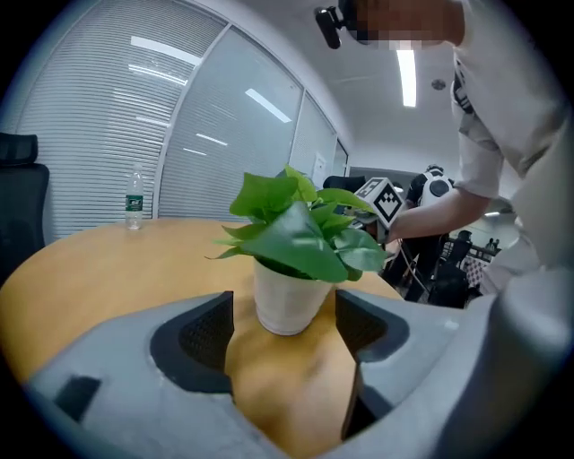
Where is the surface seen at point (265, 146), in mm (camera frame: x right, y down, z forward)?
(-211, -726, 1100)

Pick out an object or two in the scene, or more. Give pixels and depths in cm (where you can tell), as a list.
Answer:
- white flower pot (290, 301): 12.2 cm
- water bottle (134, 199)

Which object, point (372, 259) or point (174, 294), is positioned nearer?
point (372, 259)

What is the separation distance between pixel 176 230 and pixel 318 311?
0.55 meters

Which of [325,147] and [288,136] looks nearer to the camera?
[288,136]

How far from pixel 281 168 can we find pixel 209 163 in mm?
721

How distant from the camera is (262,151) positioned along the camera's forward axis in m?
1.09

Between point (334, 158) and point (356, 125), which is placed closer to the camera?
point (334, 158)

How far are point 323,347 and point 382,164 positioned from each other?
3566mm

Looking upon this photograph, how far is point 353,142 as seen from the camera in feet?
9.45

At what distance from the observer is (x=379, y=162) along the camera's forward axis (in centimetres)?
259.2

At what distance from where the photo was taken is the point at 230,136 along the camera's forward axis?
0.84 meters

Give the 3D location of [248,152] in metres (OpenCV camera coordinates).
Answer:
(-0.323, -0.608, 0.998)

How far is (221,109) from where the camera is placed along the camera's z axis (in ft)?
2.36

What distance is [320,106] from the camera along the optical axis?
1552mm

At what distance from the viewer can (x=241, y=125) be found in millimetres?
877

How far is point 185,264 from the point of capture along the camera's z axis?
0.25 m

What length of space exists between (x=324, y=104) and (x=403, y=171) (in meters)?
2.13
